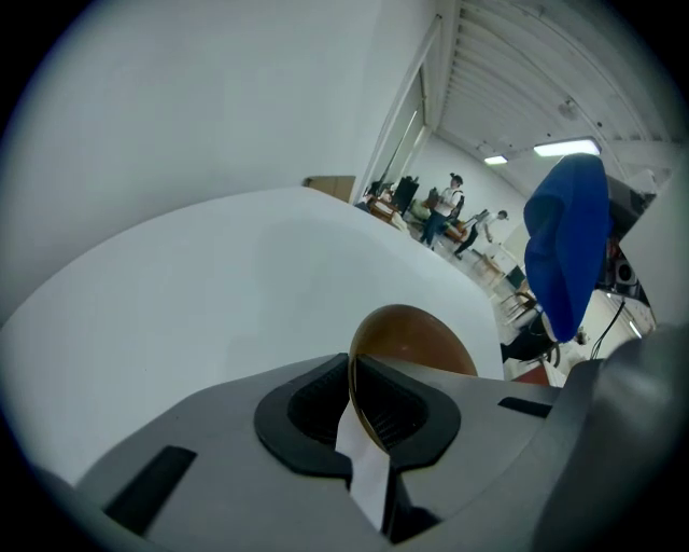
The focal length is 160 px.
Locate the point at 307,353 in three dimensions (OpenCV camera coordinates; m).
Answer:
(-0.036, 0.069, 0.134)

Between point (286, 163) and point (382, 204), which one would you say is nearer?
point (286, 163)

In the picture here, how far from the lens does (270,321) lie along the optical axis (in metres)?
0.14

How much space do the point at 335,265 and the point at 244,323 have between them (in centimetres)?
14.2

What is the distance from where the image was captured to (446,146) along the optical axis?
11.090ft

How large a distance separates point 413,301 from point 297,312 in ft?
0.56

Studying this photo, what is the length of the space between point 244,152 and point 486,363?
2.387 feet

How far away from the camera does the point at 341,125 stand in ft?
2.10

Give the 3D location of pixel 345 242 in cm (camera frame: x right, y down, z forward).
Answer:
(-0.6, -6.1, 29.5)

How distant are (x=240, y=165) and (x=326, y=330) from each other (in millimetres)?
521

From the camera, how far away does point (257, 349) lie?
12.1 centimetres

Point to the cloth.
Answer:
(570, 243)

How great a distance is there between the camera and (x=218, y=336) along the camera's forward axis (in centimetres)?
11.5

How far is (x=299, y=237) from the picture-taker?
0.860ft

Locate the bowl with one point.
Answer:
(415, 340)

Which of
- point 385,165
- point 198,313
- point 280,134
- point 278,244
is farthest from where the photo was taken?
point 385,165

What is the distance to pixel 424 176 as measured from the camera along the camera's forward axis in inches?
155.18

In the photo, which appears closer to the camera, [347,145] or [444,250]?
[347,145]

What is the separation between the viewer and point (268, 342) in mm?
129
